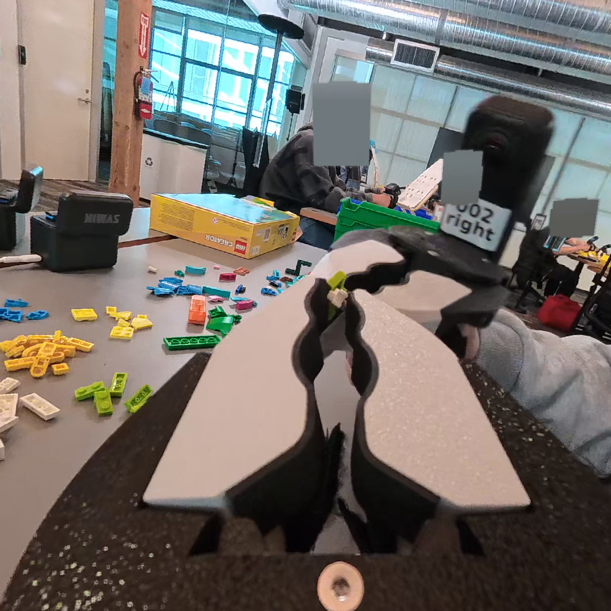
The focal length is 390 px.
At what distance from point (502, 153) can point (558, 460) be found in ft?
0.606

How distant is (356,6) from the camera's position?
15.461 ft

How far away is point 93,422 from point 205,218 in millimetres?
483

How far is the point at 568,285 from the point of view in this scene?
414.8cm

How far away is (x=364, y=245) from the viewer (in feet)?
0.679

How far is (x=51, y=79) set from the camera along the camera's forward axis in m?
4.246

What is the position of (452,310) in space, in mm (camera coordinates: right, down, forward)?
(64, 3, 163)

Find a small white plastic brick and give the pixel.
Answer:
[337,296]

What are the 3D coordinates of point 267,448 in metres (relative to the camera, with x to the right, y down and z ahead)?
(-0.007, 0.027, 0.071)

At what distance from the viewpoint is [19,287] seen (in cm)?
38.3

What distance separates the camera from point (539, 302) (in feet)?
14.521

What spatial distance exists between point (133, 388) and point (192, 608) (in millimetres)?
255

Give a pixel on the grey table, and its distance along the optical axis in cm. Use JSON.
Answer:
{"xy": [1, 523], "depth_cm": 17.1}

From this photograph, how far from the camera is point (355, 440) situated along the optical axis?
2.91 inches

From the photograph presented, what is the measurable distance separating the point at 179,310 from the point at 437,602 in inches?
15.78

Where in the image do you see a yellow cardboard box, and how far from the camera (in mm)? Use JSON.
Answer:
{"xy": [220, 224], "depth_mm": 666}

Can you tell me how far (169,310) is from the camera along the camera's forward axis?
412 millimetres
